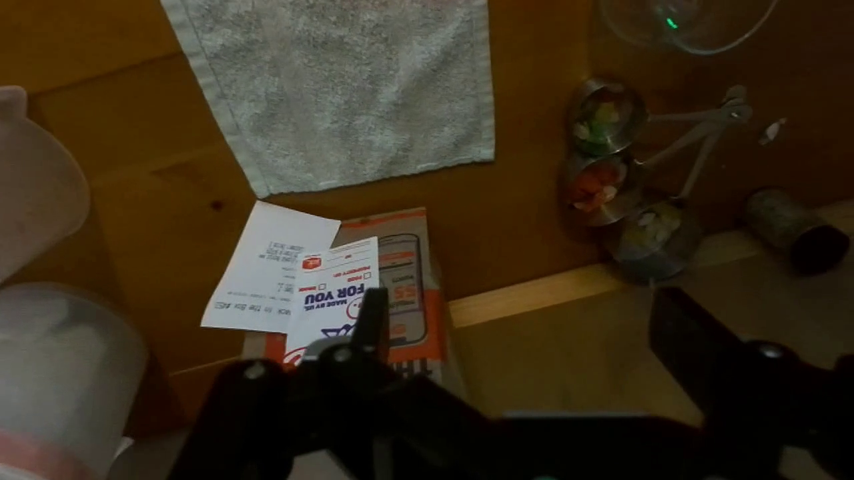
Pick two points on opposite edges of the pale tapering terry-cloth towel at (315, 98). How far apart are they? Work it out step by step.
True span ≈ 23.4 cm
Edge pixels: (207, 98), (492, 98)
Span in pixels = 492 - 207 = 285 px
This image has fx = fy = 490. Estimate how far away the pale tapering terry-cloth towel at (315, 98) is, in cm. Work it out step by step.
Depth = focal length · true span / span in pixels = 490 · 23.4 / 285 = 40.2 cm
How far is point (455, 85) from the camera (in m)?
0.408
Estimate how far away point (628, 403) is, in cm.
43.7
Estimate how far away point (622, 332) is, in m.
0.483
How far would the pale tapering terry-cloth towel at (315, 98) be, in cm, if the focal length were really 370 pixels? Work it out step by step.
Depth = focal length · true span / span in pixels = 370 · 23.4 / 285 = 30.4 cm
